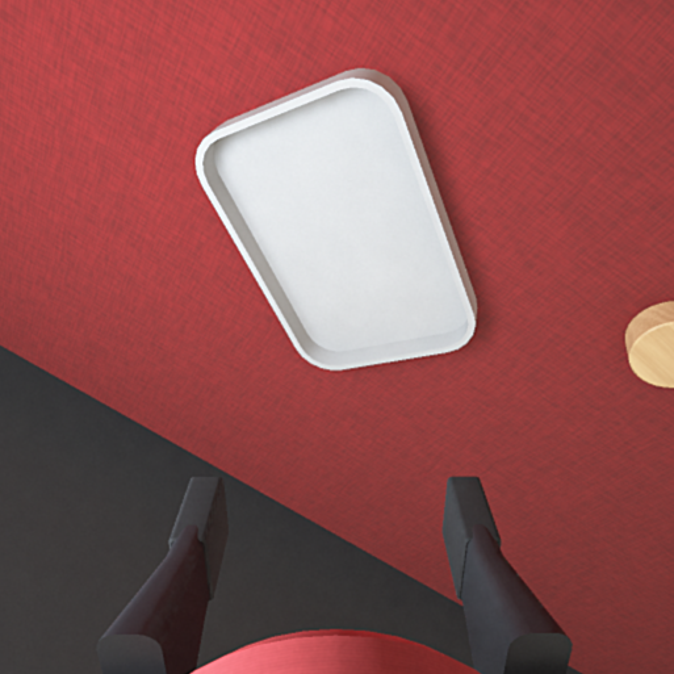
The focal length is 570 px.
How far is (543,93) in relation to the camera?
1.021 ft

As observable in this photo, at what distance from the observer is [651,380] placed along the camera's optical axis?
38.2cm

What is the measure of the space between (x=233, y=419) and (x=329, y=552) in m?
0.282

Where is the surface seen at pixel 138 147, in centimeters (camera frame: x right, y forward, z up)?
(-13.7, 39.7, 13.1)

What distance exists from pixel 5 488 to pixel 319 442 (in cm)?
33.6

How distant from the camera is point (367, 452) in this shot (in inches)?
21.29

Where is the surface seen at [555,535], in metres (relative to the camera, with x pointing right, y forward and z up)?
(0.208, 0.547, -0.189)

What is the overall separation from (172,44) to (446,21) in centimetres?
16.3

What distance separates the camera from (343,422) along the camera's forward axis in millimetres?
522

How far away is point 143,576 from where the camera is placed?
0.615 metres

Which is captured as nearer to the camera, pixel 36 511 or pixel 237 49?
pixel 237 49

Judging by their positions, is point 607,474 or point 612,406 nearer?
point 612,406

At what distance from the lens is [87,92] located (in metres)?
0.381

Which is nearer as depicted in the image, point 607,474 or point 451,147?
point 451,147

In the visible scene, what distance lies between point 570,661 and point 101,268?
0.685 meters

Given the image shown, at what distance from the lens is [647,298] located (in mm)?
371

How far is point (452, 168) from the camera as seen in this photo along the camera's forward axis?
350mm
